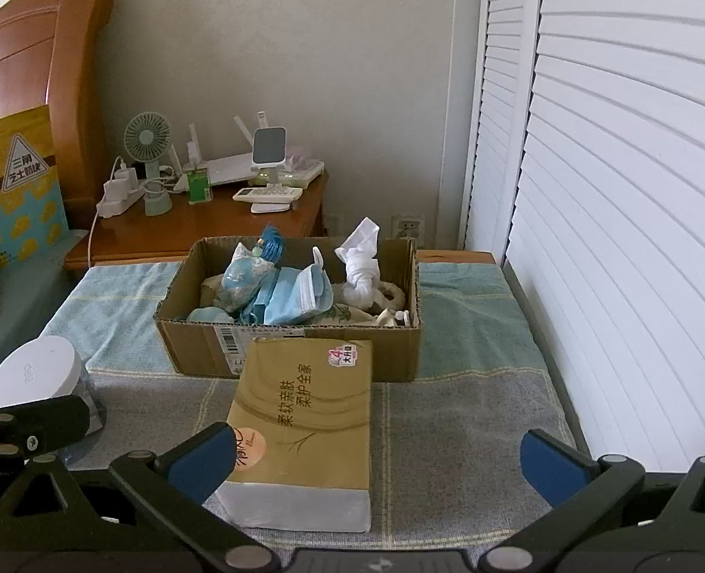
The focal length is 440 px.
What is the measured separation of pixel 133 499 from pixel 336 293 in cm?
37.8

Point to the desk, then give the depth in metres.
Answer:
[455, 431], 0.317 metres

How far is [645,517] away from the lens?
6.9 cm

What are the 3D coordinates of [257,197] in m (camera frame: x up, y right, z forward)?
(0.171, -0.183, 0.827)

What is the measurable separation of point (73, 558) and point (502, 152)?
0.767 metres

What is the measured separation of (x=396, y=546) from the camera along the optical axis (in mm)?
249

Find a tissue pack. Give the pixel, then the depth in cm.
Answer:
(307, 413), 27.3 cm

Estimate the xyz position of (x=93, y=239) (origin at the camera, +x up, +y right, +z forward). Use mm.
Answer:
(105, -518, 776)

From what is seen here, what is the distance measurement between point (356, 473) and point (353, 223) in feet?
3.053

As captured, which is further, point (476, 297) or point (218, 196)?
point (218, 196)

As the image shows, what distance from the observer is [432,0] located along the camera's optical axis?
812 millimetres

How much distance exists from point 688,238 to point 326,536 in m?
0.294

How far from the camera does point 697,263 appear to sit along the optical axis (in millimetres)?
193

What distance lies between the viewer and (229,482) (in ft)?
0.758

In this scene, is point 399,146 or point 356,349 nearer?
point 356,349

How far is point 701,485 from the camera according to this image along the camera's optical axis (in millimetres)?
61

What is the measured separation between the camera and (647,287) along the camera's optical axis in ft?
0.809

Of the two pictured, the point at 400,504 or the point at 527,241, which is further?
the point at 527,241

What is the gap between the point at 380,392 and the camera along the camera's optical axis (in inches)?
14.39
